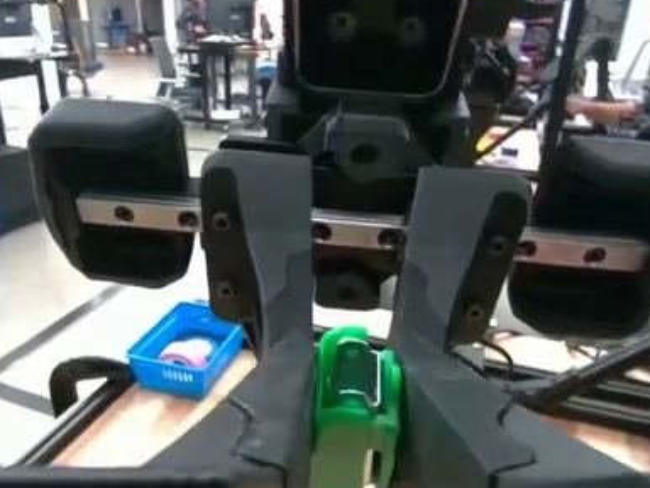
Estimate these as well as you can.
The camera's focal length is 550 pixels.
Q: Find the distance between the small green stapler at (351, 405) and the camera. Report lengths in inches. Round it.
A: About 3 inches.
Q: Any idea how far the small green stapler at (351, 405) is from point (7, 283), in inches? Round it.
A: About 132 inches.
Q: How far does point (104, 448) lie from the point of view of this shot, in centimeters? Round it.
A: About 63 centimeters.
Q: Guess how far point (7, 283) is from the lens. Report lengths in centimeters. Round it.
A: About 292 centimeters.
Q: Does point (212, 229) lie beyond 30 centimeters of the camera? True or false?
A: False.
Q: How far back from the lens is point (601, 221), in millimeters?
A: About 168 millimeters.
